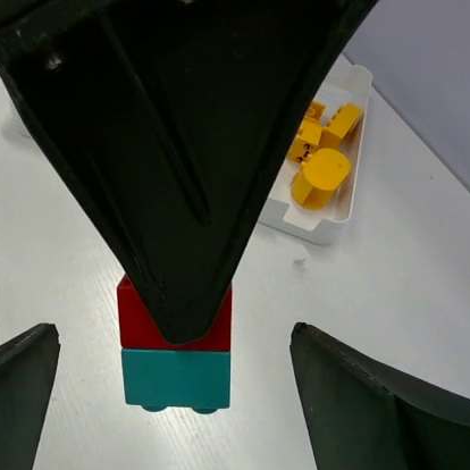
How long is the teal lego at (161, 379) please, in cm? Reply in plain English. The length of the teal lego at (161, 379) is about 3.0 cm.
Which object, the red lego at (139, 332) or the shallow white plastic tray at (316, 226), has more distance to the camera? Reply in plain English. Between the red lego at (139, 332) and the shallow white plastic tray at (316, 226), the greater distance from the camera belongs to the shallow white plastic tray.
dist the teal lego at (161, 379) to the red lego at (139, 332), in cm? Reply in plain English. Straight-line distance, the teal lego at (161, 379) to the red lego at (139, 332): 1.6 cm.
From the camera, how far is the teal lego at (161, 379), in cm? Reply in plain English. The estimated depth of the teal lego at (161, 379) from the camera is 12.9 cm.
